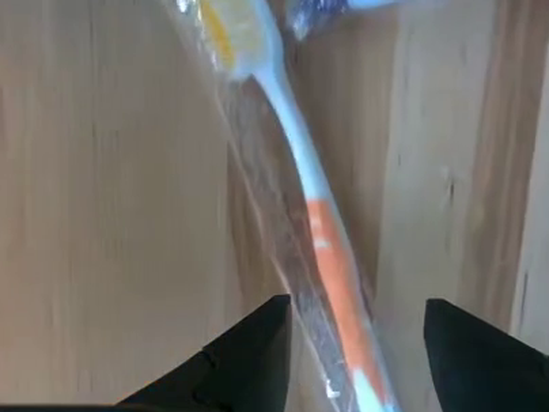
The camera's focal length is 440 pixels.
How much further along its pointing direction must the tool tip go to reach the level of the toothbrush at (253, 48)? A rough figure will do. About 3 cm
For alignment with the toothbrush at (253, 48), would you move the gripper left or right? Left
